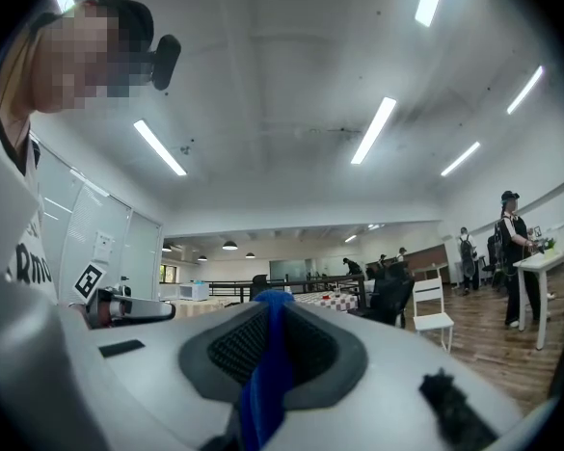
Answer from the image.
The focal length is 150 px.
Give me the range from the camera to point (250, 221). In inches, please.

It's about 125.6 in away.

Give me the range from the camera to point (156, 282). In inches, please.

It's about 99.6 in away.

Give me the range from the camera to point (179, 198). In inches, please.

It's about 134.1 in away.

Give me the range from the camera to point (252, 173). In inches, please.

It's about 141.8 in away.

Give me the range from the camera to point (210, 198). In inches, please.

It's about 133.5 in away.

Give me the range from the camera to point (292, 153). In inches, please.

It's about 123.9 in away.

